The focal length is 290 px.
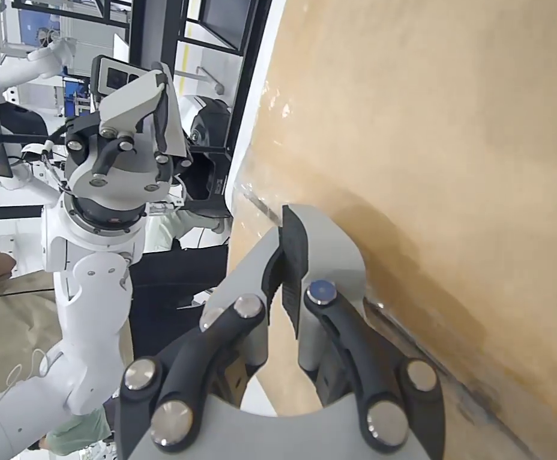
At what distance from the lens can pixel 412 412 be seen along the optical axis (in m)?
0.065

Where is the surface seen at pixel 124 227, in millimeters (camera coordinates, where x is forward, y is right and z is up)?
(290, -148, 0)

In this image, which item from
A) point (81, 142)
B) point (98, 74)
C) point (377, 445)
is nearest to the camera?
point (377, 445)

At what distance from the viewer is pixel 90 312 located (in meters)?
0.354

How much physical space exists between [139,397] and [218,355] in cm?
1.9

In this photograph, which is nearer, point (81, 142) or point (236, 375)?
point (236, 375)

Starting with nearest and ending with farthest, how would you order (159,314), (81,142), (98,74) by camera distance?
(81,142)
(98,74)
(159,314)

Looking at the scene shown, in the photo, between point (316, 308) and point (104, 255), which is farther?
point (104, 255)

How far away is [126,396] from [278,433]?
0.123ft

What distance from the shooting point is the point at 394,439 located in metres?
0.058

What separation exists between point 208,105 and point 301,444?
143.8cm

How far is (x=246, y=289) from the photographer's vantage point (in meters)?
0.097

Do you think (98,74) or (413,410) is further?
(98,74)

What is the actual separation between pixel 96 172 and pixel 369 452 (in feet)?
0.719

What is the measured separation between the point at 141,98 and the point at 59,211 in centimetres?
17.0

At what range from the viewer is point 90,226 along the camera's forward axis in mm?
273

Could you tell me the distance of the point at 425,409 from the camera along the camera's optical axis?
0.066 m

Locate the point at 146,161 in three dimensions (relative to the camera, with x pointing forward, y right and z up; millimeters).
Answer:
(226, -101, 50)

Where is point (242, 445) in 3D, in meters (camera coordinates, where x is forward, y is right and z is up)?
(0.059, -0.007, -0.043)

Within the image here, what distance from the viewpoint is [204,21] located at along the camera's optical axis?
1660mm

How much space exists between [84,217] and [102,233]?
2.3 centimetres

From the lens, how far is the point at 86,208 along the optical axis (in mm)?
258

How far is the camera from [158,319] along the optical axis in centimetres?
82.0
